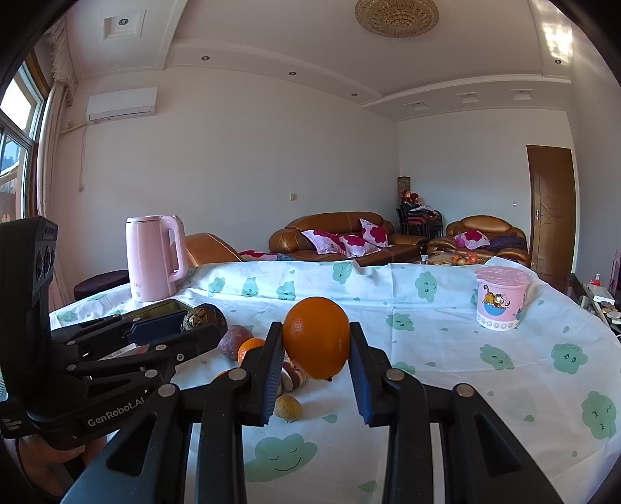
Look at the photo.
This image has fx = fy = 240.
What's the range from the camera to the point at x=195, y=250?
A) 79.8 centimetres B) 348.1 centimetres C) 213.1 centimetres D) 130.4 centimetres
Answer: D) 130.4 centimetres
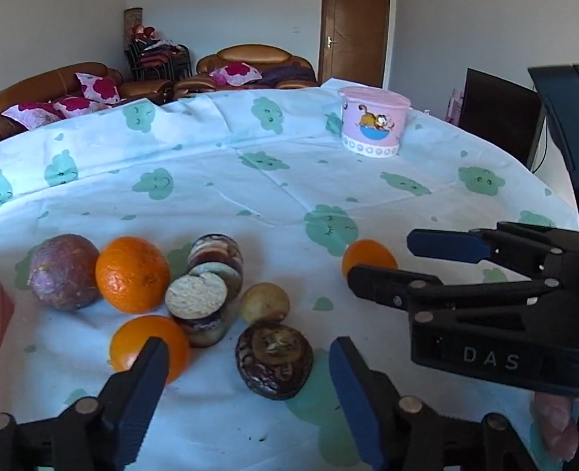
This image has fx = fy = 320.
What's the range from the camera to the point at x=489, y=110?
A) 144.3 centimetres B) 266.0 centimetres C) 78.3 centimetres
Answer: A) 144.3 centimetres
